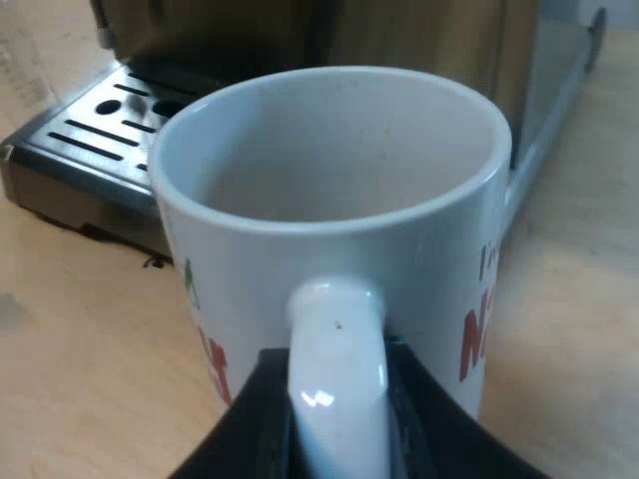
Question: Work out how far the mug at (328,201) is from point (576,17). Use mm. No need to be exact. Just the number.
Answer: 288

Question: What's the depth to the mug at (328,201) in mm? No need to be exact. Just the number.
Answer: 183

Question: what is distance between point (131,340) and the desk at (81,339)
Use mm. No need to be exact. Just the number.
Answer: 31

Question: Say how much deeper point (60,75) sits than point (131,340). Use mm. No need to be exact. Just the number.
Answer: 210

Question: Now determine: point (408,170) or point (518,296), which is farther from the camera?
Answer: point (518,296)

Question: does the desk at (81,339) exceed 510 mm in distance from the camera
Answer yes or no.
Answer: No

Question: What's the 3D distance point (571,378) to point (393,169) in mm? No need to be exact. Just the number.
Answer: 206

